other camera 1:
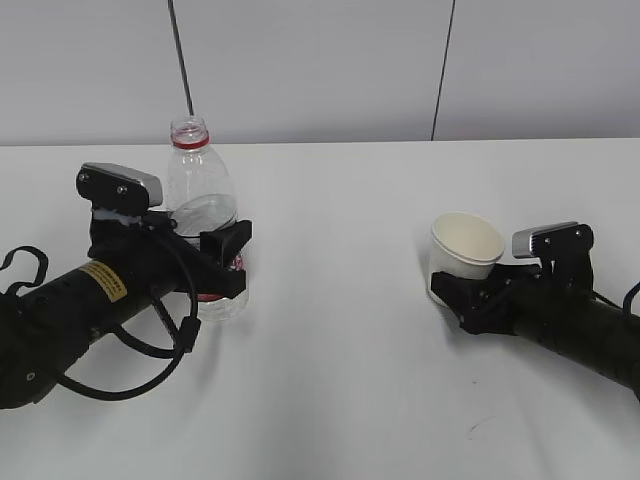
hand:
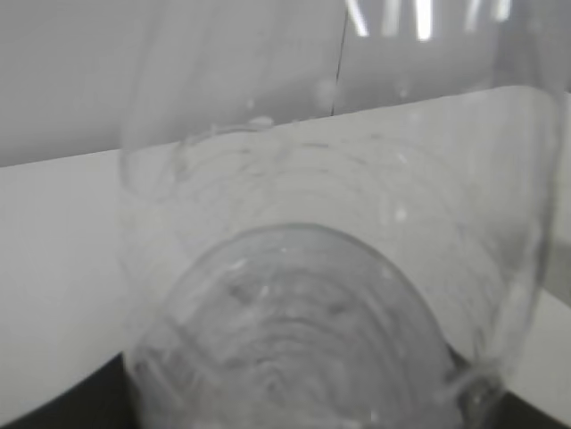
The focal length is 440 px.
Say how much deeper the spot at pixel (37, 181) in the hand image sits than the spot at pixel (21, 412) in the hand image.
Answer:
153 mm
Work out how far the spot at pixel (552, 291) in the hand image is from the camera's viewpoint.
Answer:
280 mm
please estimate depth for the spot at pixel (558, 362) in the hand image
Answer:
233 mm
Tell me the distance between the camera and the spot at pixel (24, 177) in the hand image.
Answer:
342 mm
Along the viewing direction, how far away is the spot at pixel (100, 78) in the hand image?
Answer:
385 mm
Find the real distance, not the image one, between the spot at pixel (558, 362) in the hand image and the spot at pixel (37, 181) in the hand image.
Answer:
364 mm
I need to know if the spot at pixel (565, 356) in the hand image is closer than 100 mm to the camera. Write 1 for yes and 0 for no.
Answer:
0
